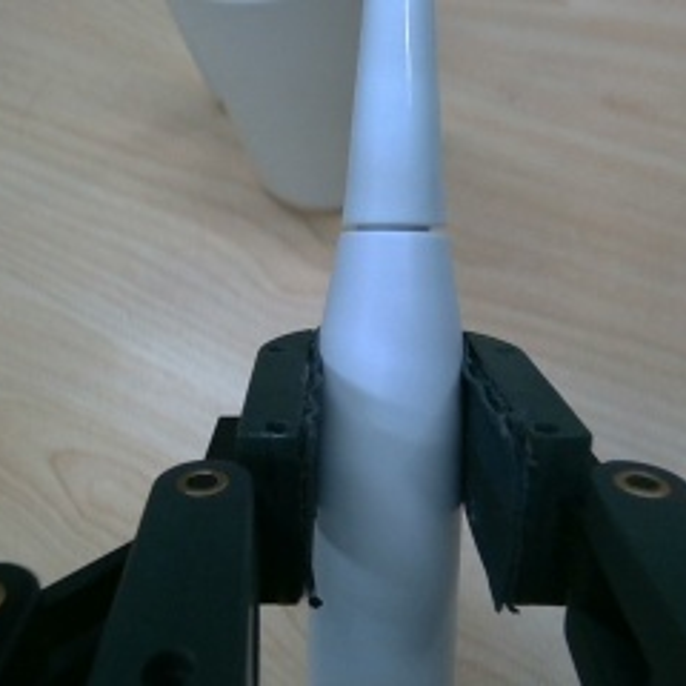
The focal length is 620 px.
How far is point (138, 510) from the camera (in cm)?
20.6
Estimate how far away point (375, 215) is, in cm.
8.9
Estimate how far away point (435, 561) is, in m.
0.091
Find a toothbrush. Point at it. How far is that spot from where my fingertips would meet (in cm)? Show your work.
Where the fingertips would meet: at (382, 378), depth ≈ 11.2 cm
Toothbrush: at (387, 538), depth ≈ 8.9 cm
Forward = object depth - fingertip depth = 8.9 - 11.2 = -2.3 cm
Right of the fingertips ≈ -0.1 cm
Down from the fingertips ≈ 2.2 cm
Straight-line distance = √(forward² + right² + down²) = √((-2.3)² + (-0.1)² + 2.2²) = 3.2 cm
